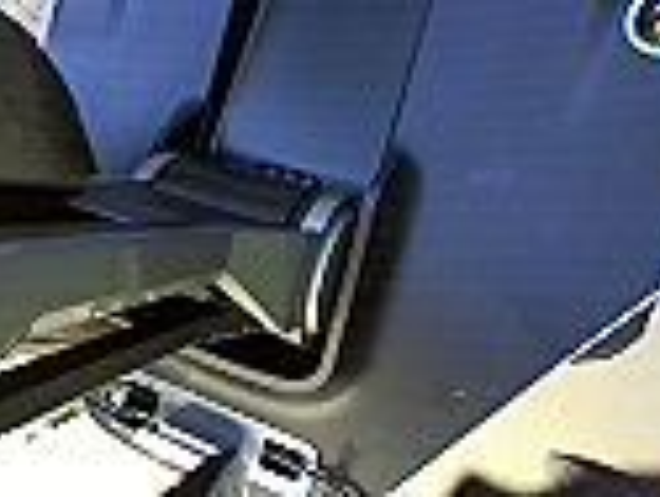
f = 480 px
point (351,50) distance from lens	42.9 cm
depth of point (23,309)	16.2 cm
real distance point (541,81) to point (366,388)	29.0 cm
